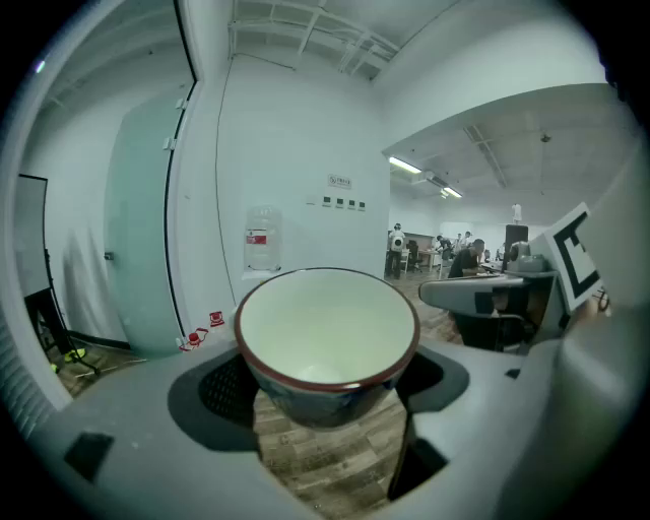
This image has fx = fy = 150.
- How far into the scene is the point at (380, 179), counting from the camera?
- Around 160.4 centimetres.
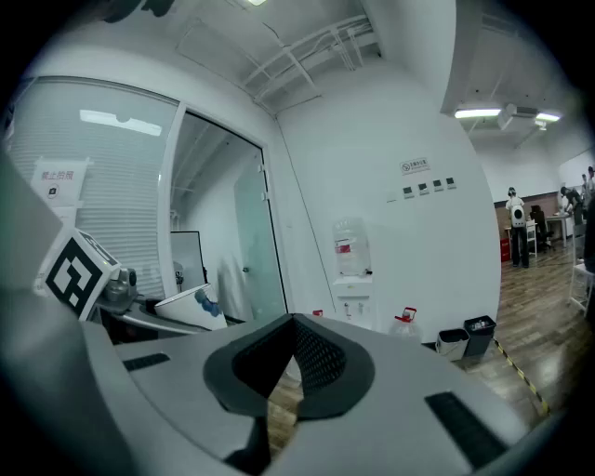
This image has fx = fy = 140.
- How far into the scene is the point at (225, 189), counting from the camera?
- Around 219.8 centimetres.
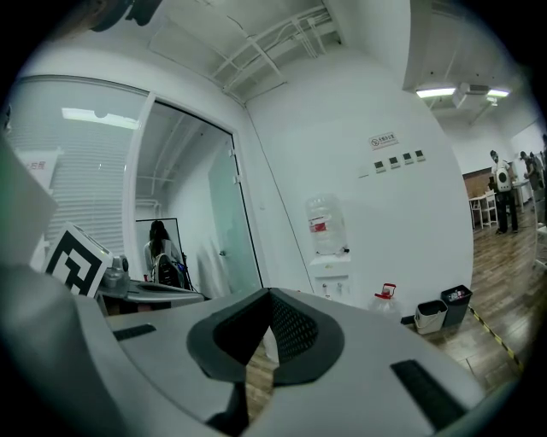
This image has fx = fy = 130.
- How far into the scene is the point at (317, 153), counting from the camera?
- Around 111.0 centimetres.
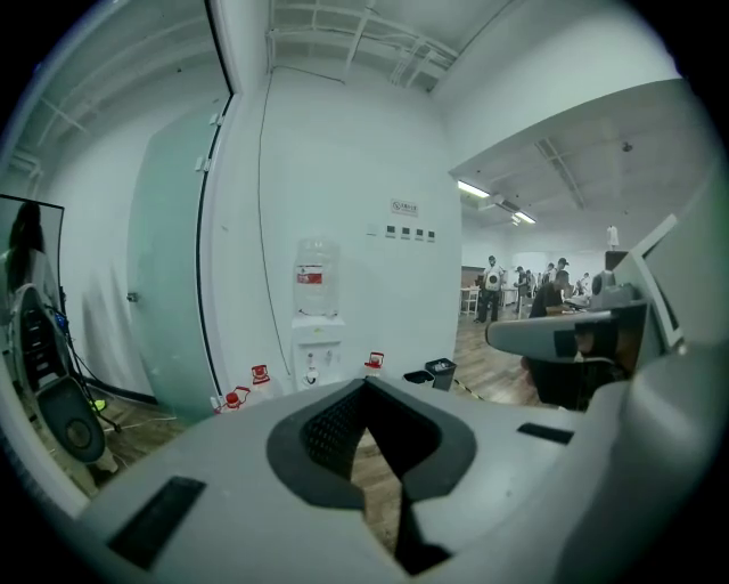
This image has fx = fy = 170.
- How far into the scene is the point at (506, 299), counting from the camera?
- Around 502.7 centimetres.
